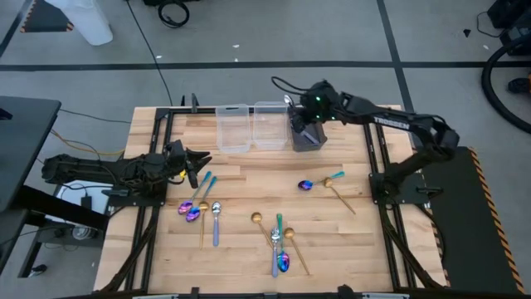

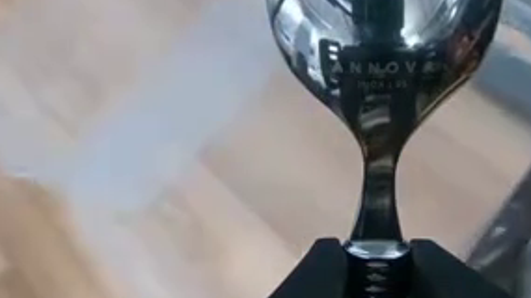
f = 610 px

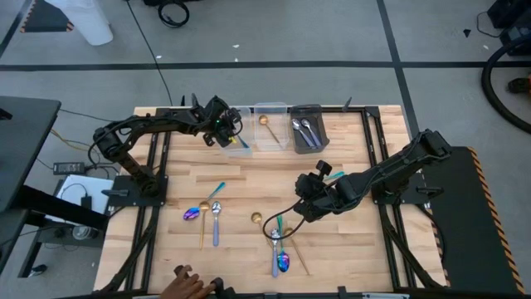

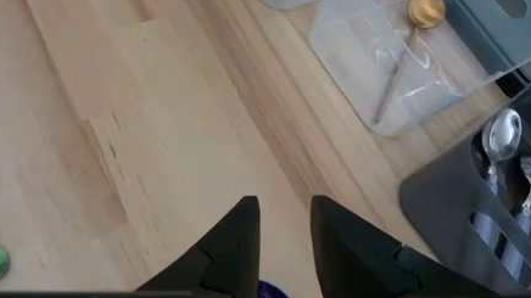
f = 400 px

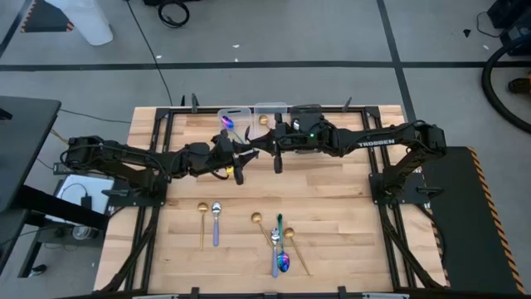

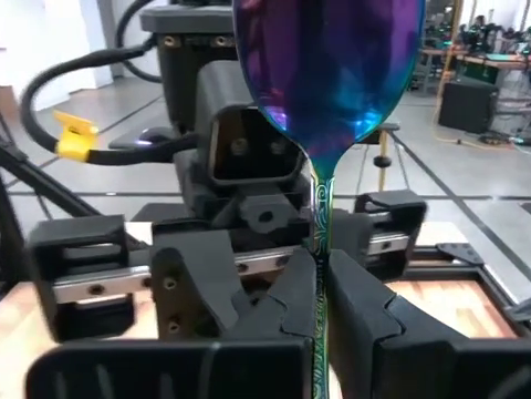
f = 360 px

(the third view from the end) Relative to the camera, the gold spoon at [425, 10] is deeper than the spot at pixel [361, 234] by 31.3cm.
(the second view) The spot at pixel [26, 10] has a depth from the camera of 45.1cm.
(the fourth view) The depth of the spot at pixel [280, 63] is 32.8cm.
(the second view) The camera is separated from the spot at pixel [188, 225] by 33.5cm.
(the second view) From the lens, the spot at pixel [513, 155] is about 29.7cm away.
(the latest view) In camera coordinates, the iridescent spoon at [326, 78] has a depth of 8.9cm.
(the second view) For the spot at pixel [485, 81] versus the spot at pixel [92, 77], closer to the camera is the spot at pixel [485, 81].
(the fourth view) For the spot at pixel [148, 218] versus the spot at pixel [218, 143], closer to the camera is the spot at pixel [148, 218].
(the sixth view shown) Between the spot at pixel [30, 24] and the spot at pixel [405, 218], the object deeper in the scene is the spot at pixel [30, 24].
